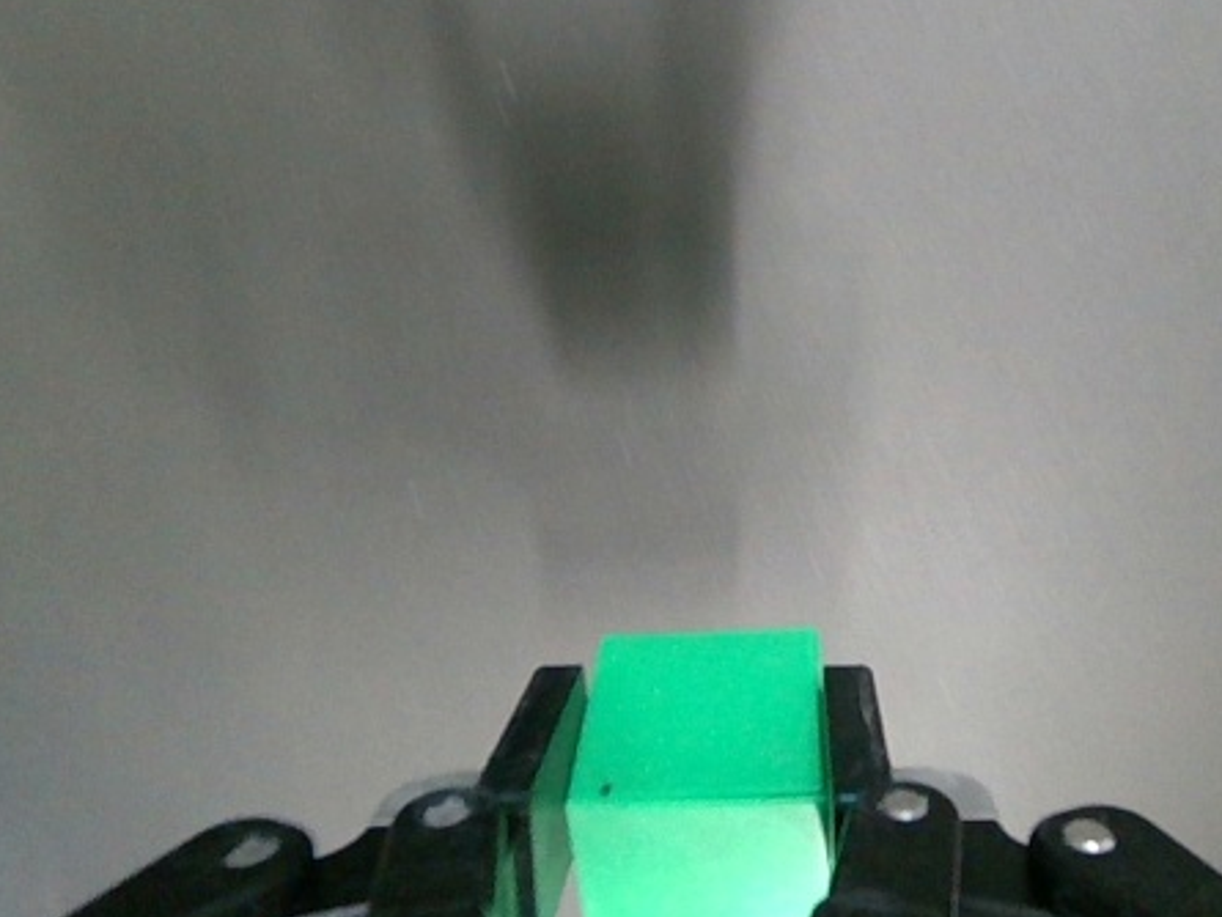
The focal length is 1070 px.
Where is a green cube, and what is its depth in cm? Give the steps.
Pixel: (698, 786)
Edges: (569, 810), (827, 801)
Apparent size = √((827 - 569)² + (810 - 801)²) = 258 px
Real size ≈ 3.2 cm
Distance = focal length · real size / apparent size = 1070 · 3.2 / 258 = 13.3 cm
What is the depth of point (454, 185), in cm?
18.9
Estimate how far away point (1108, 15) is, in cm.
17.8
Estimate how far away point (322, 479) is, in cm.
21.9
